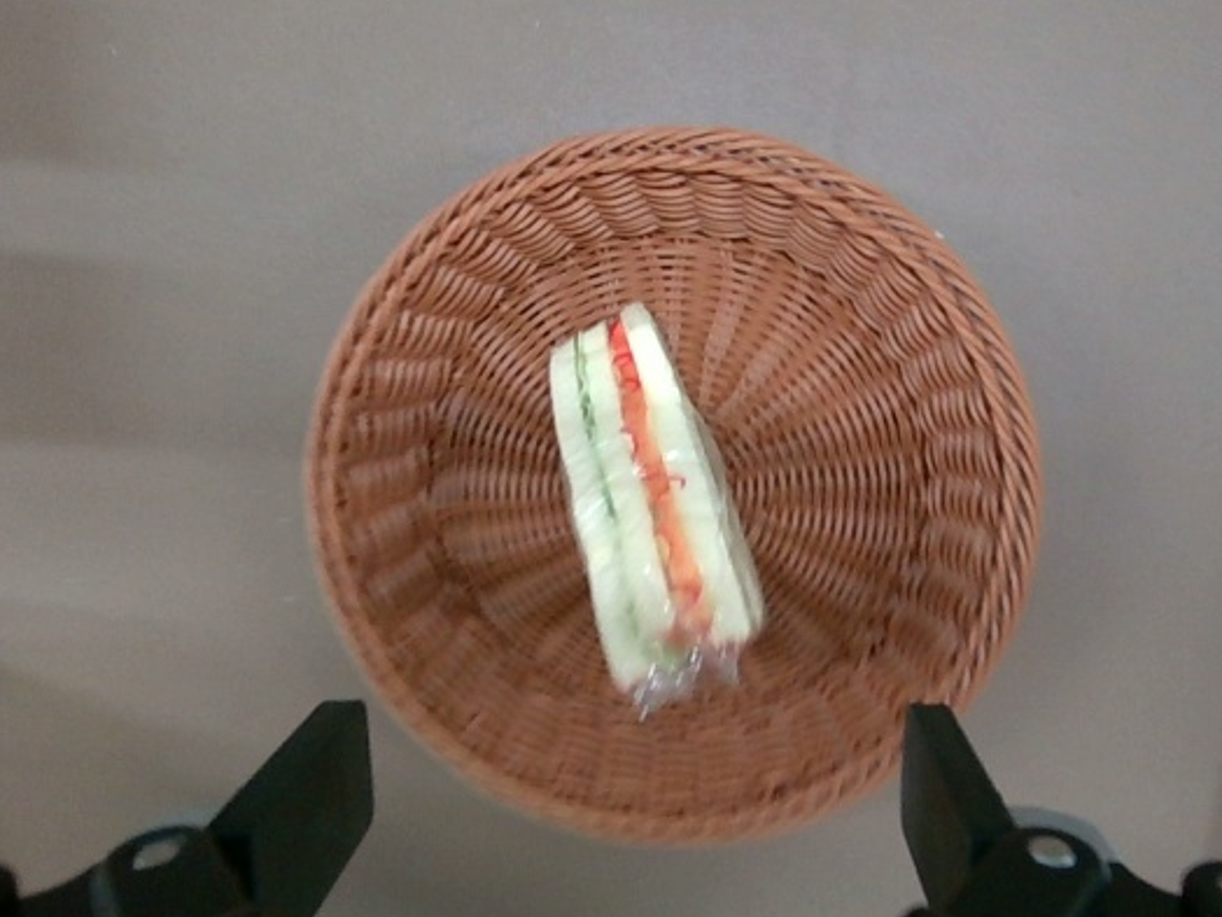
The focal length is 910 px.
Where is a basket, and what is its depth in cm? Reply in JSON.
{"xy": [892, 393], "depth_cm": 39.3}
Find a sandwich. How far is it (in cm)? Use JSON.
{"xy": [654, 512], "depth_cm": 31.2}
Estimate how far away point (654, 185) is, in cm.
35.1
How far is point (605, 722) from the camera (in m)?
0.412
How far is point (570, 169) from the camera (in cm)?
33.6
